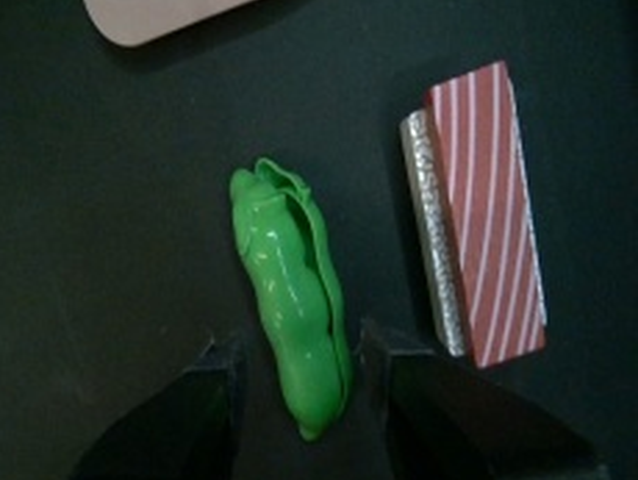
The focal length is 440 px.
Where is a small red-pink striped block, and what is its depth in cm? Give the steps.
Position in the image: (472, 117)
Endpoints: (447, 220), (529, 208)
Span in the image = sqrt((529 - 447)**2 + (220 - 208)**2) = 83 px
Actual span ~ 2.9 cm
Depth = focal length * actual span / span in the image = 440 * 2.9 / 83 = 15.4 cm
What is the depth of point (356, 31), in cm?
17.9
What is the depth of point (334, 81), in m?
0.18
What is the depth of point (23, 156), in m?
0.20
